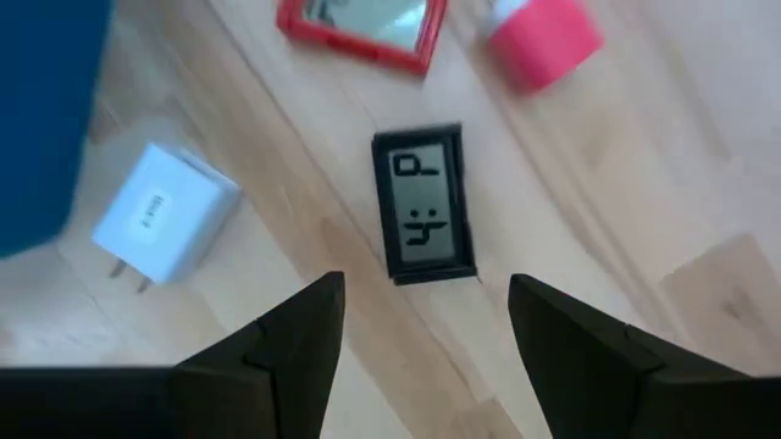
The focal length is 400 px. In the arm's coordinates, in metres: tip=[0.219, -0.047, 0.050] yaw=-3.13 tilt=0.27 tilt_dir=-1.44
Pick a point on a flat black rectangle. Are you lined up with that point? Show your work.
Flat black rectangle: pixel (425, 203)
Spot straight below the gripper: (420, 256)
Offset right in the image ≈ 0.001 m
Offset up in the image ≈ 0.021 m
Image right, in the arm's axes = (cos(yaw), sin(yaw)) = (cos(-3.13), sin(-3.13)) = (-1.000, -0.012)
Image up, in the arm's axes = (-sin(yaw), cos(yaw)) = (0.012, -1.000)
Move = offset right × image right + offset up × image up = 0.001 × (-1.000, -0.012) + 0.021 × (0.012, -1.000) = (-0.001, -0.021) m
Goal = tip + move = (0.219, -0.047) + (-0.001, -0.021) = (0.218, -0.068) m
Distance to move = √((-0.001)² + (-0.021)²) = 0.021 m
Lined up (within 0.02 m)? 0.021 ≥ 0.02, so no
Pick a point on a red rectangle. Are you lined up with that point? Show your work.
Red rectangle: pixel (364, 24)
Spot straight below the gripper: (420, 256)
Offset right in the image ≈ -0.024 m
Offset up in the image ≈ 0.094 m
Image right, in the arm's axes = (cos(yaw), sin(yaw)) = (cos(-3.13), sin(-3.13)) = (-1.000, -0.012)
Image up, in the arm's axes = (-sin(yaw), cos(yaw)) = (0.012, -1.000)
Move = offset right × image right + offset up × image up = -0.024 × (-1.000, -0.012) + 0.094 × (0.012, -1.000) = (0.025, -0.094) m
Goal = tip + move = (0.219, -0.047) + (0.025, -0.094) = (0.244, -0.141) m
Distance to move = √(0.025² + (-0.094)²) = 0.097 m
Lined up (within 0.02 m)? 0.097 ≥ 0.02, so no
